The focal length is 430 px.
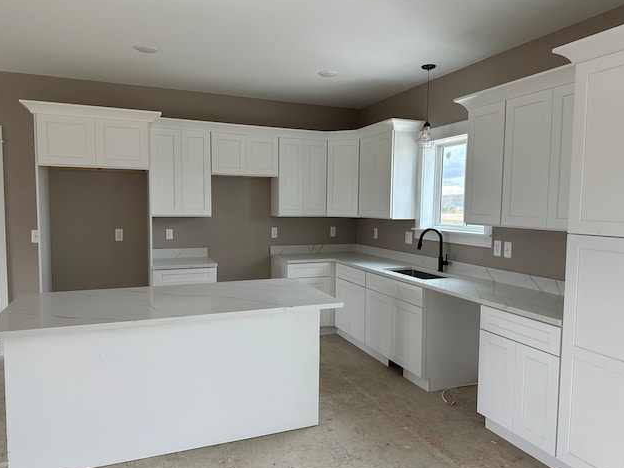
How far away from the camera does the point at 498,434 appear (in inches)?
108

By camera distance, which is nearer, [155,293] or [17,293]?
[155,293]

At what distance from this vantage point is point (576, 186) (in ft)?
7.11

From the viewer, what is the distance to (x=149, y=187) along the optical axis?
4.15 meters

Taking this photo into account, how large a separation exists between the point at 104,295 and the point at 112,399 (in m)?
0.68

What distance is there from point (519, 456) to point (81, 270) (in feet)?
13.5

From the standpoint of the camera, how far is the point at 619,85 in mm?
1960

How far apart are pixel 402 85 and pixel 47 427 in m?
3.98

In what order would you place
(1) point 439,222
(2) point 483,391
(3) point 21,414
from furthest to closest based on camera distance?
(1) point 439,222, (2) point 483,391, (3) point 21,414

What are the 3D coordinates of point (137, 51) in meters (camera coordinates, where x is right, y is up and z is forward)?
(-1.40, 1.46, 3.44)

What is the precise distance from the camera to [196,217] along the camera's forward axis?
470cm

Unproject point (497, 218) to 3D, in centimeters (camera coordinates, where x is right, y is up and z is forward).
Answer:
(129, 11, 298)

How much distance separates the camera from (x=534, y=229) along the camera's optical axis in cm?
286

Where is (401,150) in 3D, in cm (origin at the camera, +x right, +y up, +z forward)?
(87, 81, 416)

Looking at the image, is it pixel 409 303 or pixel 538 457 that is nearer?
pixel 538 457

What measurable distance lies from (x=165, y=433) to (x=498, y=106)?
2.98m

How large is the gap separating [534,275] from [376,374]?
1534 mm

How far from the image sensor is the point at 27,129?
4.11 metres

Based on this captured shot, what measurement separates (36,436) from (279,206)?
3.06 m

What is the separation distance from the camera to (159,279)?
161 inches

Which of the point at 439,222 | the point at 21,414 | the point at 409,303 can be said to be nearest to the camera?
the point at 21,414

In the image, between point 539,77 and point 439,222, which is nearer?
point 539,77

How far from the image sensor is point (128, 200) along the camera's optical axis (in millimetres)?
4486
